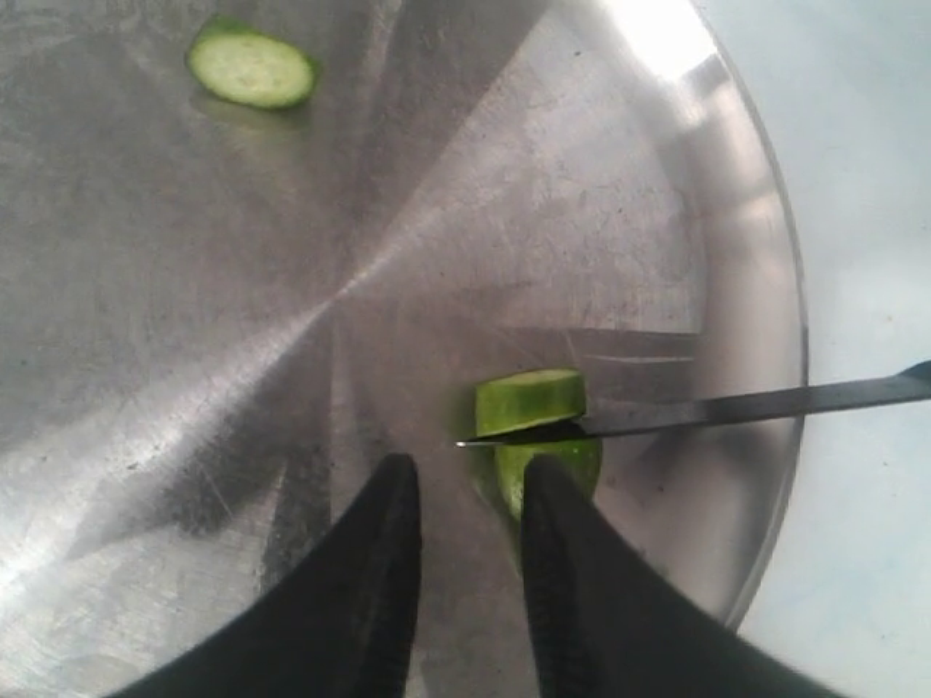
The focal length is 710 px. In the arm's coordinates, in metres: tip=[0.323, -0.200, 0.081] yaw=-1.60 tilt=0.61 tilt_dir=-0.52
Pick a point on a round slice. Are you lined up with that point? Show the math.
Round slice: pixel (518, 400)
Where the gripper would land if lowered vertically: (411, 490)
Gap right in the picture ≈ 0.021 m
Gap up in the picture ≈ 0.020 m
Picture right, in the arm's axes = (cos(yaw), sin(yaw)) = (cos(-1.60), sin(-1.60)) = (-0.029, -1.000)
Picture up, in the arm's axes = (-sin(yaw), cos(yaw)) = (1.000, -0.029)
Move = gap right * picture right + gap up * picture up = 0.021 * (-0.029, -1.000) + 0.020 * (1.000, -0.029) = (0.019, -0.022) m
Target = tip + move = (0.323, -0.200) + (0.019, -0.022) = (0.342, -0.222) m
Length of the move = sqrt(0.019^2 + (-0.022)^2) = 0.029 m
Lined up (within 0.02 m)? 0.029 >= 0.02, so no
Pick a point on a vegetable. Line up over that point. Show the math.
Vegetable: pixel (248, 66)
Where the gripper would land if lowered vertically: (411, 490)
Gap right in the picture ≈ -0.039 m
Gap up in the picture ≈ 0.092 m
Picture right, in the arm's axes = (cos(yaw), sin(yaw)) = (cos(-1.60), sin(-1.60)) = (-0.029, -1.000)
Picture up, in the arm's axes = (-sin(yaw), cos(yaw)) = (1.000, -0.029)
Move = gap right * picture right + gap up * picture up = -0.039 * (-0.029, -1.000) + 0.092 * (1.000, -0.029) = (0.093, 0.036) m
Target = tip + move = (0.323, -0.200) + (0.093, 0.036) = (0.416, -0.164) m
Length of the move = sqrt(0.093^2 + 0.036^2) = 0.100 m
Already lined up (within 0.02 m)? 0.100 >= 0.02, so no
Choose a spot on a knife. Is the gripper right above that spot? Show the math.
Knife: pixel (848, 393)
Where the gripper would land if lowered vertically: (411, 490)
Gap right in the picture ≈ 0.131 m
Gap up in the picture ≈ 0.025 m
Picture right, in the arm's axes = (cos(yaw), sin(yaw)) = (cos(-1.60), sin(-1.60)) = (-0.029, -1.000)
Picture up, in the arm's axes = (-sin(yaw), cos(yaw)) = (1.000, -0.029)
Move = gap right * picture right + gap up * picture up = 0.131 * (-0.029, -1.000) + 0.025 * (1.000, -0.029) = (0.021, -0.132) m
Target = tip + move = (0.323, -0.200) + (0.021, -0.132) = (0.344, -0.332) m
Length of the move = sqrt(0.021^2 + (-0.132)^2) = 0.134 m
Lined up (within 0.02 m)? 0.134 >= 0.02, so no
